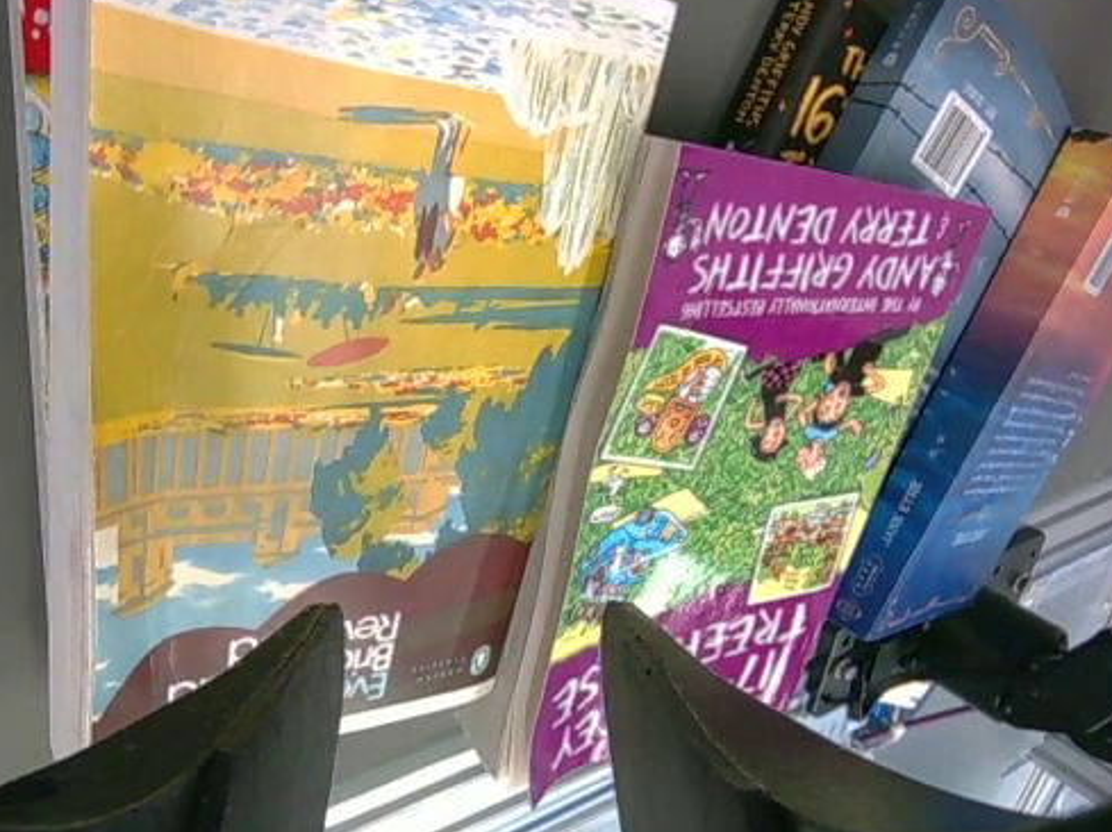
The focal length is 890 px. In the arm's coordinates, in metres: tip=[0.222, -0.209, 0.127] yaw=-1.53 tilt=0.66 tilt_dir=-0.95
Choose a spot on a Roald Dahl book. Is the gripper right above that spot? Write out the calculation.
Roald Dahl book: at (358, 169)
Spot straight below the gripper: (302, 467)
Error right in the image ≈ 0.018 m
Error up in the image ≈ 0.062 m
Image right, in the arm's axes = (cos(yaw), sin(yaw)) = (cos(-1.53), sin(-1.53)) = (0.041, -0.999)
Image up, in the arm's axes = (-sin(yaw), cos(yaw)) = (0.999, 0.041)
Move = error right × image right + error up × image up = 0.018 × (0.041, -0.999) + 0.062 × (0.999, 0.041) = (0.063, -0.015) m
Goal = tip + move = (0.222, -0.209) + (0.063, -0.015) = (0.285, -0.224) m
Length of the move = √(0.063² + (-0.015)²) = 0.065 m
Lined up (within 0.02 m)? 0.065 ≥ 0.02, so no
